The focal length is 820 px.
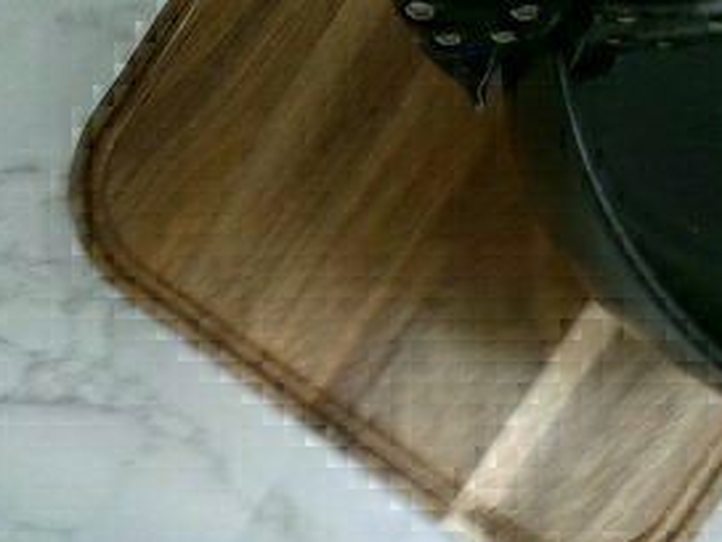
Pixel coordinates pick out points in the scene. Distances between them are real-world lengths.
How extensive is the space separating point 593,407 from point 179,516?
0.184 m

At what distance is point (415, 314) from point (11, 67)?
0.213 metres

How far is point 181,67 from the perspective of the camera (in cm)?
35.3

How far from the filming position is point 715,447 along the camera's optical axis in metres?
0.346

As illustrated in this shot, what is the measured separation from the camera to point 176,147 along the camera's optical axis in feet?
1.152

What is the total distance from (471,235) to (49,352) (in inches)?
7.59

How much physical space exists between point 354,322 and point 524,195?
0.300 feet

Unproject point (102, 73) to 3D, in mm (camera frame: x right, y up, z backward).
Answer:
(-117, 89, -367)

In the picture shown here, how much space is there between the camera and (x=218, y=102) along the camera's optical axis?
35.2 centimetres

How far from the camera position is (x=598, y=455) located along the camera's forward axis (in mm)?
347

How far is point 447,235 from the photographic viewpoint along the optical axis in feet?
1.155

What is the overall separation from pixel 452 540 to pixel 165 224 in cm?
18.4

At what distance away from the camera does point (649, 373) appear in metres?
0.348

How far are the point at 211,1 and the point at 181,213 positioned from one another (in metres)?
0.094

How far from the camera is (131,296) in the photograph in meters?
0.348

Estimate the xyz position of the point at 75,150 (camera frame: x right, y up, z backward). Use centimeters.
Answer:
(-12.3, 5.2, -35.1)

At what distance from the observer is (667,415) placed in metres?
0.347

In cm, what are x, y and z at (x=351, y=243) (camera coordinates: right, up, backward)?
(-0.4, 1.2, -35.2)
